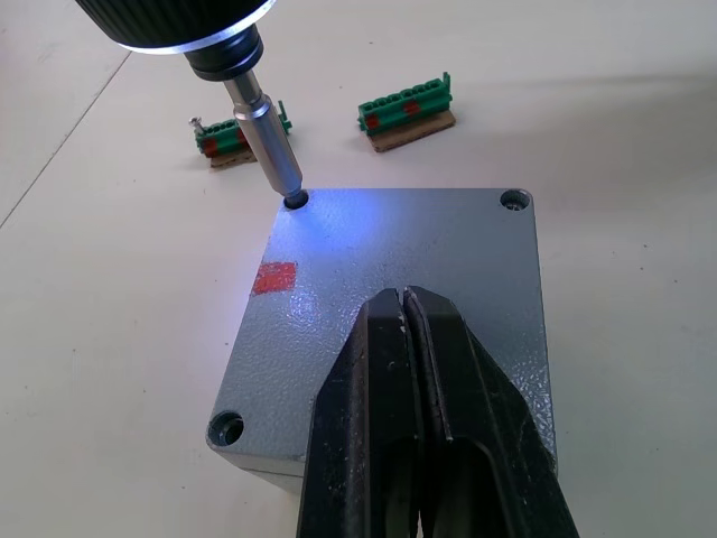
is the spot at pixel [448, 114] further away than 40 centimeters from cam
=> No.
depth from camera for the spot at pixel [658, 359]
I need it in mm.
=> Estimated at 143 millimeters.
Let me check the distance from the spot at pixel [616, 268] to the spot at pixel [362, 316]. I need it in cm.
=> It's about 12.4 centimeters.
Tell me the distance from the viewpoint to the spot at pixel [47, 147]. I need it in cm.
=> 26.7 centimeters.
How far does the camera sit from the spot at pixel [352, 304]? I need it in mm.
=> Estimated at 106 millimeters.
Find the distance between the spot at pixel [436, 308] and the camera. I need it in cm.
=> The camera is 8.7 centimeters from the spot at pixel [436, 308].
